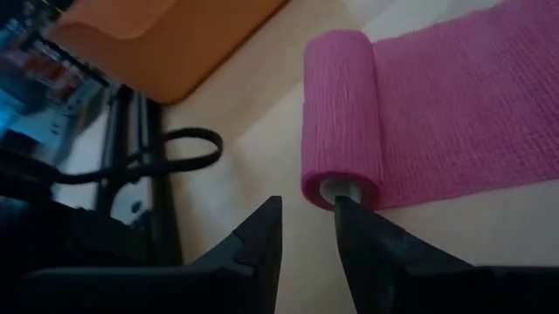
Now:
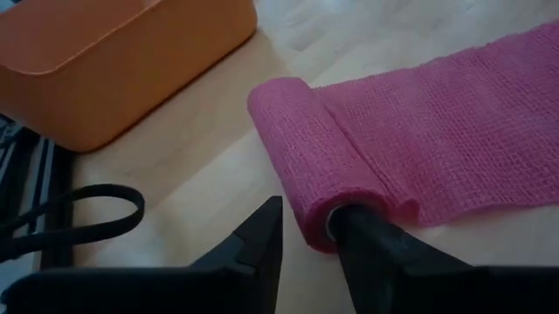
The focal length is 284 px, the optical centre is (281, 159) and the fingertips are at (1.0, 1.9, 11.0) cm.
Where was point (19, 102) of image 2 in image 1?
[117, 63]
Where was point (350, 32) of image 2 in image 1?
out of view
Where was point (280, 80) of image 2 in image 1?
[337, 33]
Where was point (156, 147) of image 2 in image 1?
[228, 95]
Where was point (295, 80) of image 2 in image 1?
[351, 34]
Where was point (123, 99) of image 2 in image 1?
[197, 54]
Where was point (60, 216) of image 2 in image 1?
[157, 153]
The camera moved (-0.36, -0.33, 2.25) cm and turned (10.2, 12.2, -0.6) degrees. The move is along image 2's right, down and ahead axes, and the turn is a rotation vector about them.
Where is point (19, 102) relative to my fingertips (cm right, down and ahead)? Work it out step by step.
Match in image 1: (117, 63)
Lens distortion: small, but there's too little parallax to triangulate reliably
Estimated depth ≈ 21.4 cm
Right of the camera ≈ -20.0 cm
Down from the camera ≈ -4.4 cm
Offset = (right, down, depth) − fingertips = (-20.0, -4.4, 21.4) − (1.0, 1.9, 11.0) = (-21.0, -6.3, 10.4) cm
Between the fingers? no
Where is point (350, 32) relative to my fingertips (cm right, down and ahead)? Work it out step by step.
Match in image 1: out of view, so can't triangulate
Estimated depth ≈ 21.6 cm
Right of the camera = (x − centre x) × depth / focal length = (350 − 281) × 21.6 / 284 = 5.2 cm
Down from the camera = (y − centre y) × depth / focal length = (32 − 159) × 21.6 / 284 = -9.7 cm
Offset = (right, down, depth) − fingertips = (5.2, -9.7, 21.6) − (1.0, 1.9, 11.0) = (4.2, -11.6, 10.6) cm
Between the fingers? no
